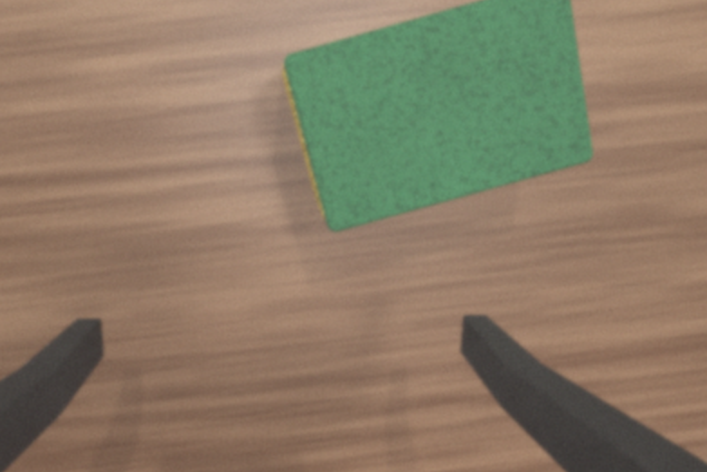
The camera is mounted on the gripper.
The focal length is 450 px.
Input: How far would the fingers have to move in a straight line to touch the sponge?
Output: 8.2cm
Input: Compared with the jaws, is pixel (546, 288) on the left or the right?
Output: right
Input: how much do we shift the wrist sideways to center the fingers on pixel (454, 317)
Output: right 7.2cm
